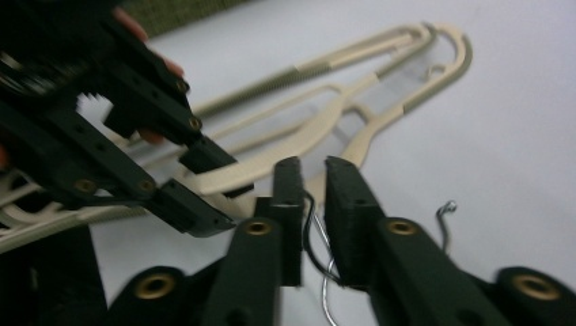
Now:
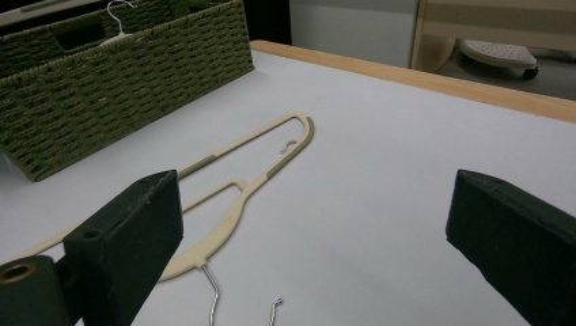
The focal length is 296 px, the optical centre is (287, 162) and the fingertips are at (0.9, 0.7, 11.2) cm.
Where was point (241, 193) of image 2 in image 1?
[366, 126]
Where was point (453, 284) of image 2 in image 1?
out of view
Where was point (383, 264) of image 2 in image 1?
out of view
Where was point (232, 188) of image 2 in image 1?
[352, 115]
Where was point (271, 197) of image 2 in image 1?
[407, 140]
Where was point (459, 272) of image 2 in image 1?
out of view
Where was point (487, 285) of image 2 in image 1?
out of view
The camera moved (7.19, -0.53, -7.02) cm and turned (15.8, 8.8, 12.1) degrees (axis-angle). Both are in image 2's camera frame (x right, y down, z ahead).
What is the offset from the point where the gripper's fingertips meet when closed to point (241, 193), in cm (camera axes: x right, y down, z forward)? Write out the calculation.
Match in image 1: (366, 126)
Lens distortion: small
With the camera's turn undone = (366, 126) rotated by (-15.8, -8.8, -12.1) degrees = (318, 197)
Parallax in x = 318 − 241 = 77 px
Pixels from centre = 318 − 287 = 31 px
Depth = (focal length × move right − pixels from centre × move ahead) / parallax = (296 × 7.19 − 31 × (-7.02)) / 77 = (2128.24 − (-217.62)) / 77 = 2345.86 / 77 = 30.5 cm
Right of the camera = (x − centre x) × depth / focal length = (241 − 287) × 30.5 / 296 = -4.7 cm
Down from the camera = (y − centre y) × depth / focal length = (193 − 162) × 30.5 / 296 = 3.2 cm
From the fingertips = (right, down, depth) − fingertips = (-4.7, 3.2, 30.5) − (0.9, 0.7, 11.2) = (-5.6, 2.5, 19.3) cm
Between the fingers? no
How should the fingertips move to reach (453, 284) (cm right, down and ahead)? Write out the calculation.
Match in image 1: out of view, so can't triangulate
Estimated depth ≈ 20.8 cm
Right of the camera = (x − centre x) × depth / focal length = (453 − 287) × 20.8 / 296 = 11.7 cm
Down from the camera = (y − centre y) × depth / focal length = (284 − 162) × 20.8 / 296 = 8.6 cm
From the fingertips = (right, down, depth) − fingertips = (11.7, 8.6, 20.8) − (0.9, 0.7, 11.2) = (10.8, 7.9, 9.6) cm
Between the fingers? no
